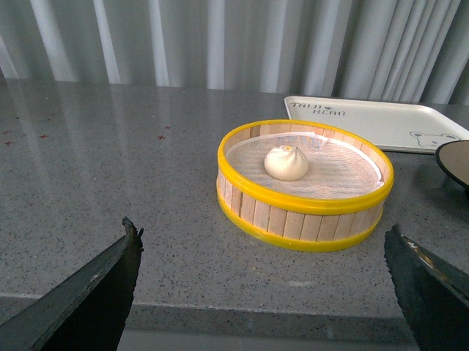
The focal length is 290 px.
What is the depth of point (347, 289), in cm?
27.6
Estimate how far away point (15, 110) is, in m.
0.627
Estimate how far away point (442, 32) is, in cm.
71.1
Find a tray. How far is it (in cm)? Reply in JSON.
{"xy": [412, 126], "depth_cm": 66.2}
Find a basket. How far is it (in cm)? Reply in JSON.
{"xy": [303, 223], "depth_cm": 29.6}
